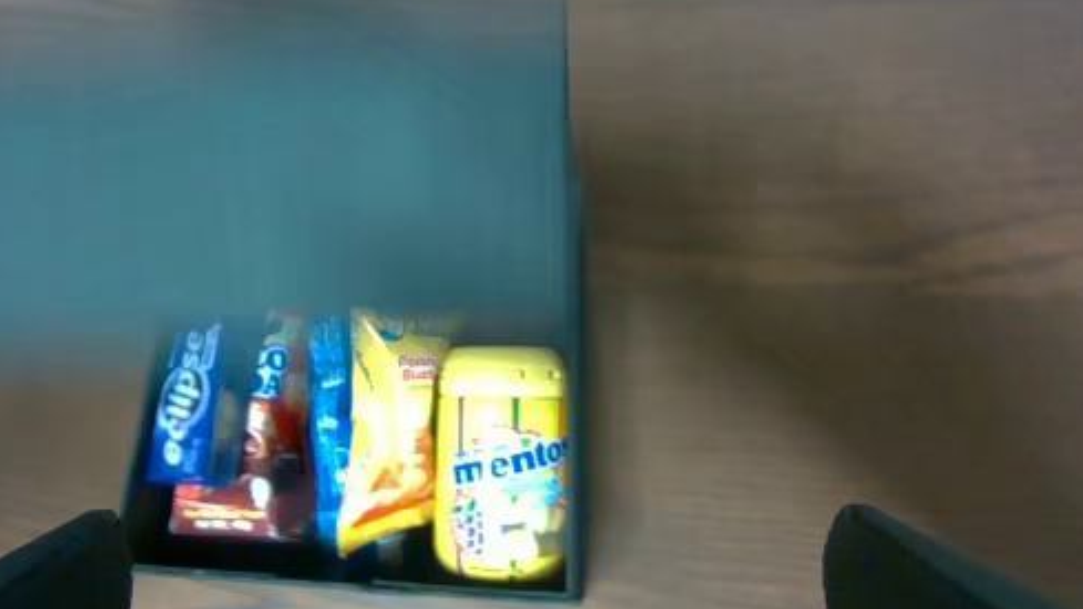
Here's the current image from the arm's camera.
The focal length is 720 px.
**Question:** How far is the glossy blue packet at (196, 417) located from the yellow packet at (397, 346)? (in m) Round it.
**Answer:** Around 0.10 m

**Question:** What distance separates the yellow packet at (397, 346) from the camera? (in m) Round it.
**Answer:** Around 0.32 m

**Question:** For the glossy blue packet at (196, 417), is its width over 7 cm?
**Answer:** No

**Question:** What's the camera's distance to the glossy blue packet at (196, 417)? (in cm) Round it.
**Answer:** Around 33 cm

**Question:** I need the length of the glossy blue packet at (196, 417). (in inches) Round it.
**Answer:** Around 3 in

